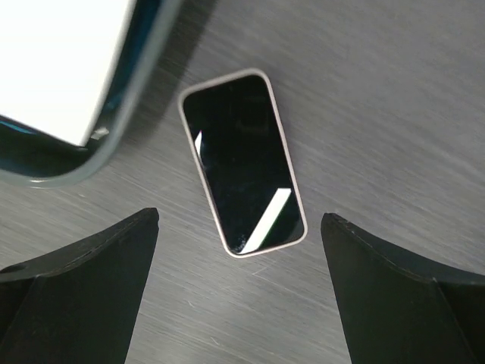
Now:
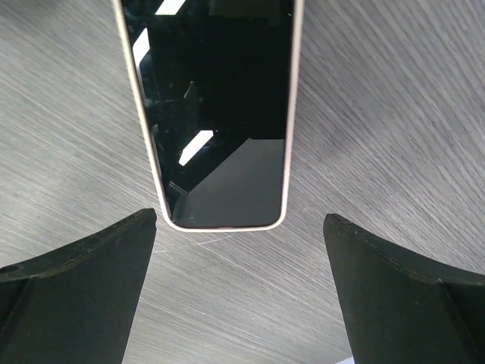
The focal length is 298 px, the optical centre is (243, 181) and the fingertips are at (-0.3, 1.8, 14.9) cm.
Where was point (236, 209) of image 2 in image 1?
[272, 231]
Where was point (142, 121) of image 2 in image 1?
[203, 183]
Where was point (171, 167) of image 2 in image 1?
[224, 207]
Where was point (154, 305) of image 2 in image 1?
[228, 350]
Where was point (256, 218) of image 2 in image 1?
[287, 236]
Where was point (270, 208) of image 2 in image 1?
[296, 227]
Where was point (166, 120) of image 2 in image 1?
[217, 177]
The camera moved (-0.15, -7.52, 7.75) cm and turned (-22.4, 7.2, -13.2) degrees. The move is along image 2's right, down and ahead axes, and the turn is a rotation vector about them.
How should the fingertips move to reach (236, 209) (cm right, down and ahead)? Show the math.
Same point in image 1: (272, 231)
Lens distortion: small
With the camera's turn undone = (272, 231) rotated by (22.4, -7.2, 13.2) degrees = (236, 115)
Shift in y = 115 - 209 = -94 px
Pixels from centre = 115 - 181 = -66 px
Depth = (focal length * move down - pixels from centre * move ahead) / shift = (298 * (-7.52) - (-66) * 7.75) / (-94) = (-2240.96 - (-511.5)) / (-94) = -1729.46 / (-94) = 18.4 cm
Right of the camera = (x - centre x) * depth / focal length = (236 - 243) * 18.4 / 298 = -0.4 cm
Down from the camera = (y - centre y) * depth / focal length = (209 - 181) * 18.4 / 298 = 1.7 cm
From the fingertips = (right, down, depth) - fingertips = (-0.4, 1.7, 18.4) - (-0.3, 1.8, 14.9) = (-0.1, -0.1, 3.5) cm
Between the fingers? no
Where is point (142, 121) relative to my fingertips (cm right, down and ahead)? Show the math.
Same point in image 1: (203, 183)
Lens distortion: small
With the camera's turn undone = (203, 183) rotated by (22.4, -7.2, 13.2) degrees = (174, 44)
Shift in y = 44 - 121 = -77 px
Pixels from centre = 44 - 181 = -137 px
Depth = (focal length * move down - pixels from centre * move ahead) / shift = (298 * (-7.52) - (-137) * 7.75) / (-77) = (-2240.96 - (-1061.75)) / (-77) = -1179.21 / (-77) = 15.3 cm
Right of the camera = (x - centre x) * depth / focal length = (142 - 243) * 15.3 / 298 = -5.2 cm
Down from the camera = (y - centre y) * depth / focal length = (121 - 181) * 15.3 / 298 = -3.1 cm
From the fingertips = (right, down, depth) - fingertips = (-5.2, -3.1, 15.3) - (-0.3, 1.8, 14.9) = (-4.9, -4.9, 0.4) cm
Between the fingers? no
